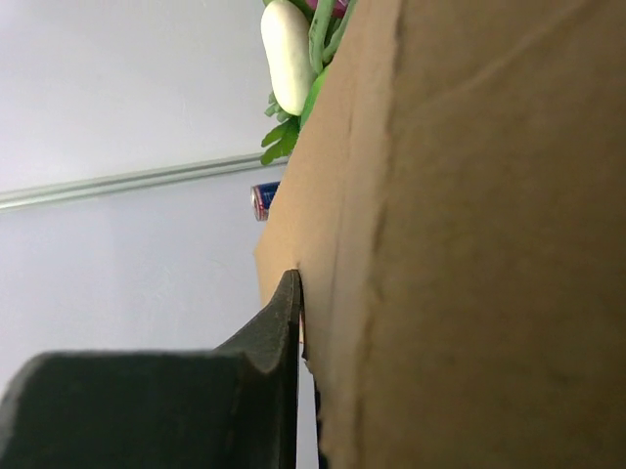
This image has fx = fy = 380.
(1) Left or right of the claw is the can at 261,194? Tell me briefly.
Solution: From the hand's current position, the can at 261,194 is to the left.
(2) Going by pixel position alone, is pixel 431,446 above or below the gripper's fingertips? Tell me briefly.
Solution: Pixel 431,446 appears below the gripper's fingertips in the frame.
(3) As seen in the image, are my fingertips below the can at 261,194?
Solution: Yes.
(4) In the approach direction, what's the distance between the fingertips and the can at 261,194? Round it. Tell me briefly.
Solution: Looking down the gripper's axis, the fingertips are behind the can at 261,194 by 30 cm.
